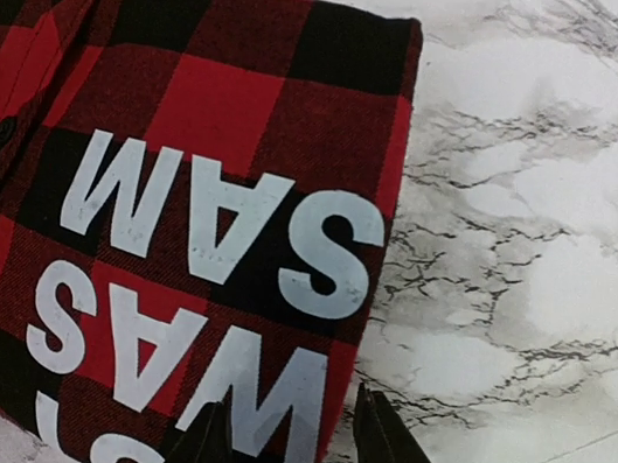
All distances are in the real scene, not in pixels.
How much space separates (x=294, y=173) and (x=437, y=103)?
7.5 centimetres

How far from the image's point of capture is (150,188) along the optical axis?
11.8 centimetres

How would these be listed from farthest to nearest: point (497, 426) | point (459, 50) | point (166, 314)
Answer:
point (459, 50) → point (497, 426) → point (166, 314)

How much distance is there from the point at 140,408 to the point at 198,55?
11.8cm

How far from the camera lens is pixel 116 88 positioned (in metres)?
0.125

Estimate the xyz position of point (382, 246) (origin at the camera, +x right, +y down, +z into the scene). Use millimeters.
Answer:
(21, 4, 112)

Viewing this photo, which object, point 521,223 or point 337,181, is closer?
point 337,181

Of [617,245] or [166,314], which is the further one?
[617,245]

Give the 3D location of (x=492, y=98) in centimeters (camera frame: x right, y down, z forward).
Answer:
(7.8, -5.5, 15.2)

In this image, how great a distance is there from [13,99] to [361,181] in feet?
0.440

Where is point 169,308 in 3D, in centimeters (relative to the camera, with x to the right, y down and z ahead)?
(-4.0, 2.3, 11.1)

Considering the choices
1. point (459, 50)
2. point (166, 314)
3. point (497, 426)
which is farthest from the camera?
point (459, 50)

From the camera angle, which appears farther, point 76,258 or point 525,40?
point 525,40

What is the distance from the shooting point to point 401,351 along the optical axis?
0.141 meters

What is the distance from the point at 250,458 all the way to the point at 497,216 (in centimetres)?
12.2

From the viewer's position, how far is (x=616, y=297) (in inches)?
5.39

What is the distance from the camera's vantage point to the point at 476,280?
0.143 m

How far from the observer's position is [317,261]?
4.39 inches

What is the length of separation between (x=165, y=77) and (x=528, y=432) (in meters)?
0.193

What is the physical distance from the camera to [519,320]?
14.0 cm

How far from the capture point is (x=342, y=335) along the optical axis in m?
0.108

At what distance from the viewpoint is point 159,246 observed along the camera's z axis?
11.4 cm

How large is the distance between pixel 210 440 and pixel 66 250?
0.261ft
